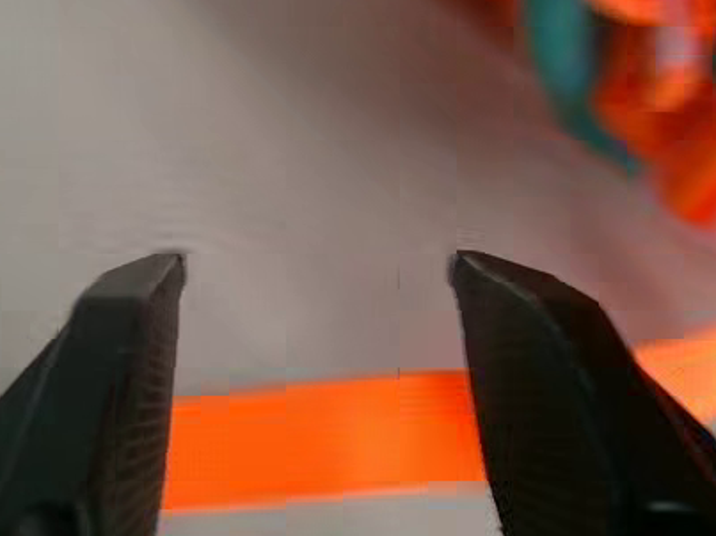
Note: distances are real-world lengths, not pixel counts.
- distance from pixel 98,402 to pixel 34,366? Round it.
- about 1 centimeter
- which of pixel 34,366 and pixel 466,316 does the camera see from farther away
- pixel 466,316
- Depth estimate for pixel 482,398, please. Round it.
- about 9 centimeters
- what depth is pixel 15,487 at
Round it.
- about 6 centimeters
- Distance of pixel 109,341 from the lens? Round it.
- about 7 centimeters
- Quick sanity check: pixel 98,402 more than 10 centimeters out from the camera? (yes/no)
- no
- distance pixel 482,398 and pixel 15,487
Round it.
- about 6 centimeters
